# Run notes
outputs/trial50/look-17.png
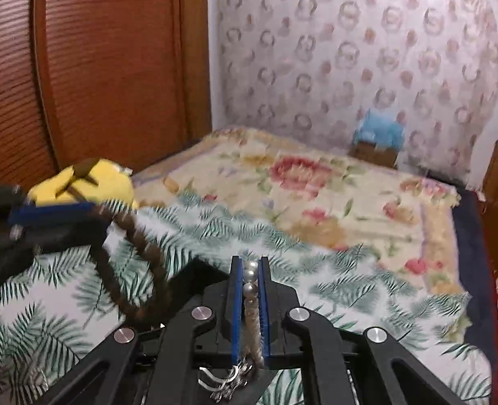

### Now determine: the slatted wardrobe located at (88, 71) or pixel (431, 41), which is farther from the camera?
pixel (431, 41)

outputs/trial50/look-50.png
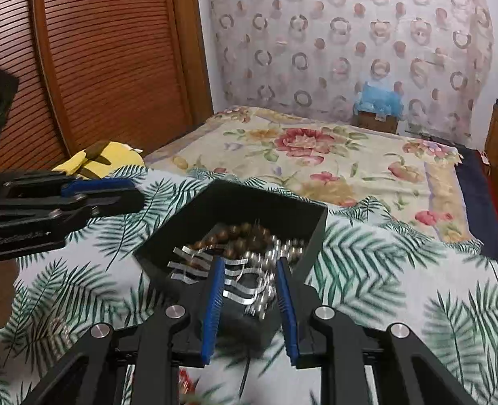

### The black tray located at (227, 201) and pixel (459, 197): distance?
905 millimetres

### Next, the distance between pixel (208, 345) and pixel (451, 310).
234 millimetres

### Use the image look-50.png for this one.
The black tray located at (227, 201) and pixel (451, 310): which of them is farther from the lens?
the black tray located at (227, 201)

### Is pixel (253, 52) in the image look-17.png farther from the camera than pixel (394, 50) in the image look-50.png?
yes

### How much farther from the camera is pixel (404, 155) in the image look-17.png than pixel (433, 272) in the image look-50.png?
1427 millimetres

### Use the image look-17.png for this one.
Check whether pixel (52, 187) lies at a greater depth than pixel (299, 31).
no

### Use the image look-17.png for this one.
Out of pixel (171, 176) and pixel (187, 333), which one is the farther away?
pixel (171, 176)

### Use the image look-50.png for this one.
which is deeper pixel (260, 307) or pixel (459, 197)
pixel (459, 197)

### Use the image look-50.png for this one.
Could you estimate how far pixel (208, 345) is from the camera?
66 millimetres

